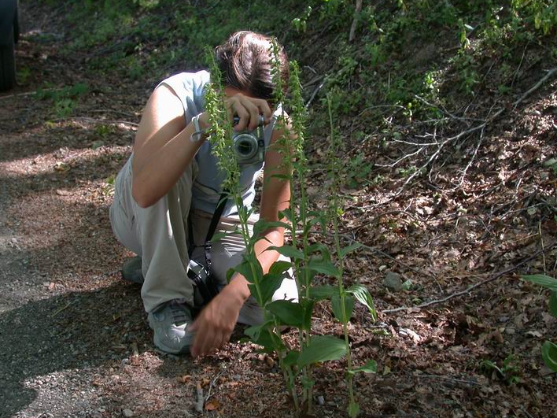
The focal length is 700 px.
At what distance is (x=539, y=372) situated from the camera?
9.65 feet

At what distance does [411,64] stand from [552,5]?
3.59 feet

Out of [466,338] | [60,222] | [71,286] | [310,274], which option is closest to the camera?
[310,274]

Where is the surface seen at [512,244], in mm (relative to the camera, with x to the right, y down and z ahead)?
(1219, 185, 3651)

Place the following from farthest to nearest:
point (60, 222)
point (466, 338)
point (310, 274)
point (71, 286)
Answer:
1. point (60, 222)
2. point (71, 286)
3. point (466, 338)
4. point (310, 274)

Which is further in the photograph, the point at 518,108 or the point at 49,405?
the point at 518,108

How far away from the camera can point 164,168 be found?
282cm

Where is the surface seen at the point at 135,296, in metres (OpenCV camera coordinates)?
(-0.74, 0.45, 3.62)

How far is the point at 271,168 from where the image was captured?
294 centimetres

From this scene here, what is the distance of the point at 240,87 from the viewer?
288 cm

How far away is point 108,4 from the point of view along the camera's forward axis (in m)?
9.72

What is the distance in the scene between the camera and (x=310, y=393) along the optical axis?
2.58m

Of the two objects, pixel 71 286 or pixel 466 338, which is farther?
pixel 71 286

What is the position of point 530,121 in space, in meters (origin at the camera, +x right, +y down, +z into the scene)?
(1.52, -0.53, 4.24)

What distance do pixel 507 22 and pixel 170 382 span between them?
3.52 metres

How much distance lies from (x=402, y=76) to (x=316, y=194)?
1.22 meters

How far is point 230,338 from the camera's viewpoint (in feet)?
10.6

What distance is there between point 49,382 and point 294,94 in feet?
5.46

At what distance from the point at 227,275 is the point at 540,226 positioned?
1.91 metres

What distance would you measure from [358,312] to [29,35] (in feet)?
27.2

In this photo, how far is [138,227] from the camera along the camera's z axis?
10.7 ft

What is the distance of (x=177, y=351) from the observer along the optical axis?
10.1 ft
